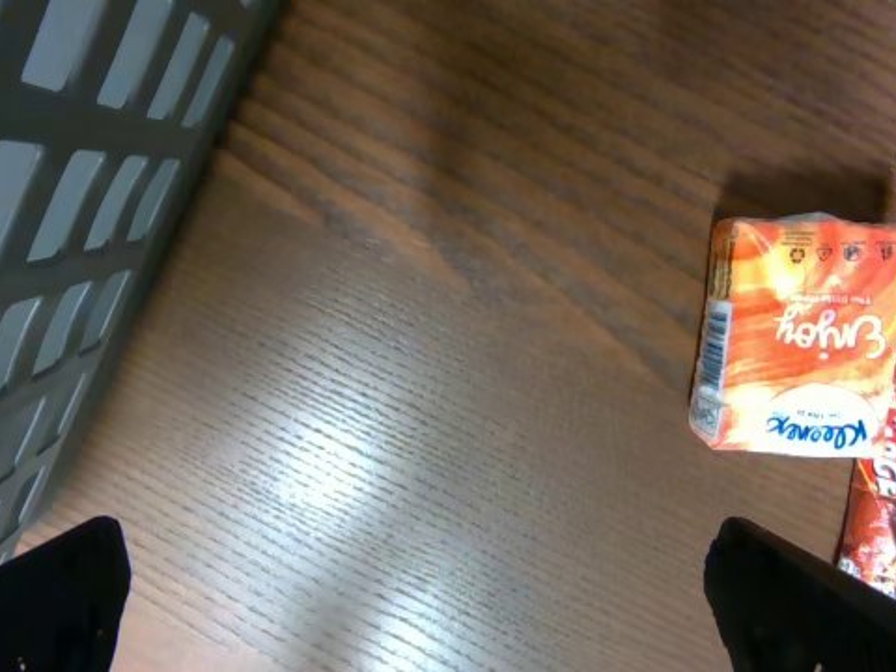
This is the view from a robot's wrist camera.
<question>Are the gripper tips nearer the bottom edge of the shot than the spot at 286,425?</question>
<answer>Yes.</answer>
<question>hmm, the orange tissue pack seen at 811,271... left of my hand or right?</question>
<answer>Looks like right.</answer>
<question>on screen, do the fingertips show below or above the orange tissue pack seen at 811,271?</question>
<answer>In the shot, the fingertips are below the orange tissue pack seen at 811,271.</answer>
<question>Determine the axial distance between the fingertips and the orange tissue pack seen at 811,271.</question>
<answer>Something like 4.1 inches.</answer>
